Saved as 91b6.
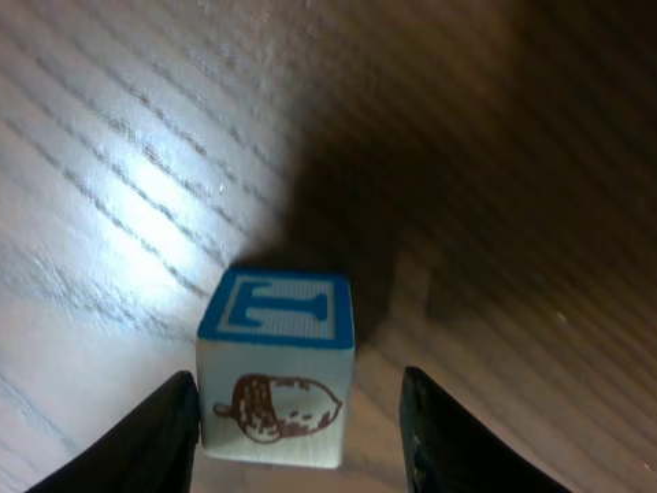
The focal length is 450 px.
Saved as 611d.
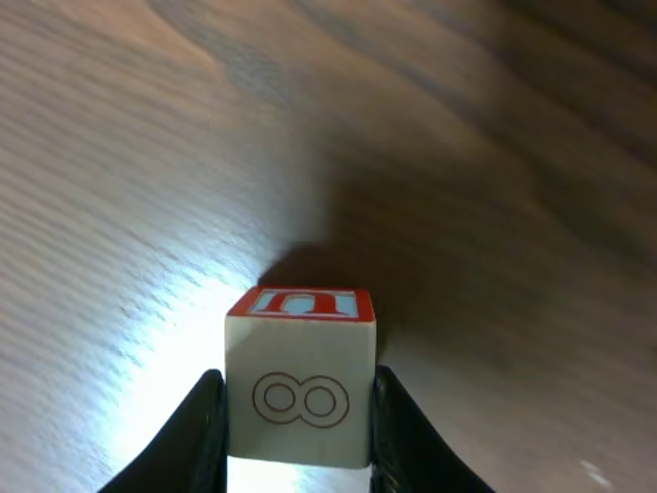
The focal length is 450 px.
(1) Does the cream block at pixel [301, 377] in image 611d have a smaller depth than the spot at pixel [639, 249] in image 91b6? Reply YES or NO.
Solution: YES
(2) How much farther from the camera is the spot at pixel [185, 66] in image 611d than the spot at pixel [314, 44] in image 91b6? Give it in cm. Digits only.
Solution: 2.1
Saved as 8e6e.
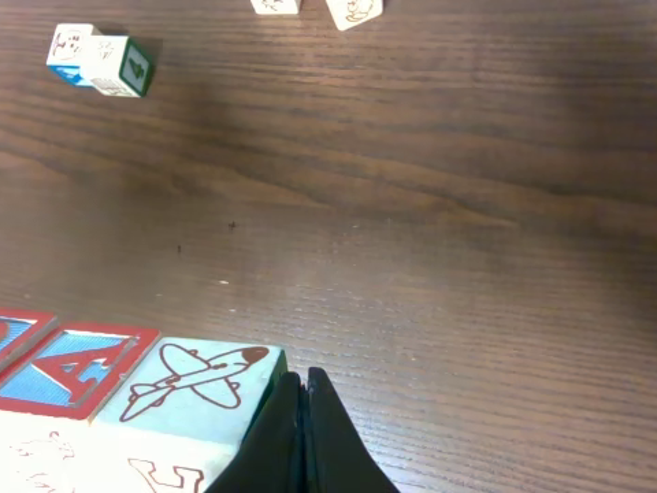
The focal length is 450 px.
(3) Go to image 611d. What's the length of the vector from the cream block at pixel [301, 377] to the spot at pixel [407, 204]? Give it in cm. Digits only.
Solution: 5.1
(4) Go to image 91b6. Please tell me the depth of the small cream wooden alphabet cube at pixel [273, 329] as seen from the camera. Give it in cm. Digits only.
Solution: 8.4
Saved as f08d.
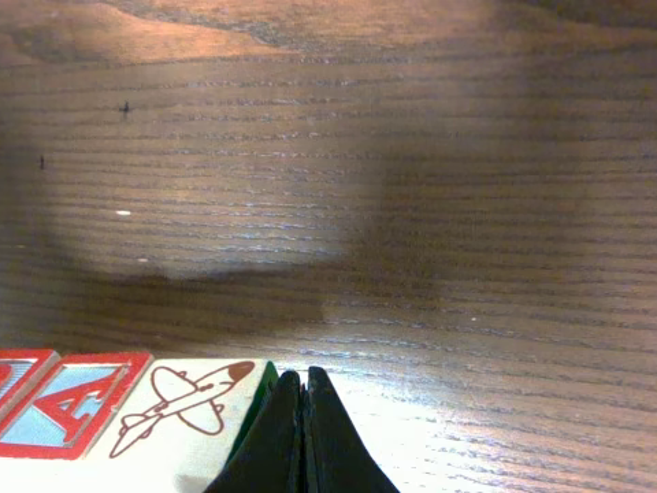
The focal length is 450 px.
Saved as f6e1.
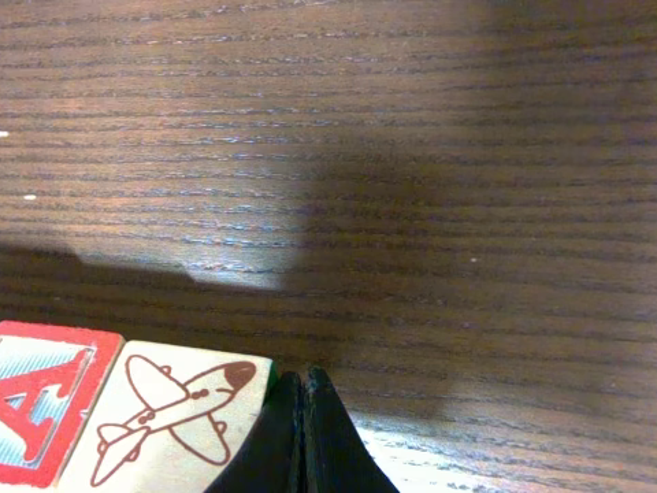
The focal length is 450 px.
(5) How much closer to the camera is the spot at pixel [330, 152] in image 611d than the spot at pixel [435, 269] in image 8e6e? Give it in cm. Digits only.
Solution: 13.9
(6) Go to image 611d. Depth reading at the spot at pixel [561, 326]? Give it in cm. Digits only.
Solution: 11.6
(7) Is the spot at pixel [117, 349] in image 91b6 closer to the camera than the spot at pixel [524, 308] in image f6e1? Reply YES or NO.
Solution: NO
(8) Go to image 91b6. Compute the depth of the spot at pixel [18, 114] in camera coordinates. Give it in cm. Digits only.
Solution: 9.2
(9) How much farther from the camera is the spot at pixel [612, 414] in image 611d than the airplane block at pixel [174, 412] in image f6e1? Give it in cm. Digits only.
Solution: 3.9
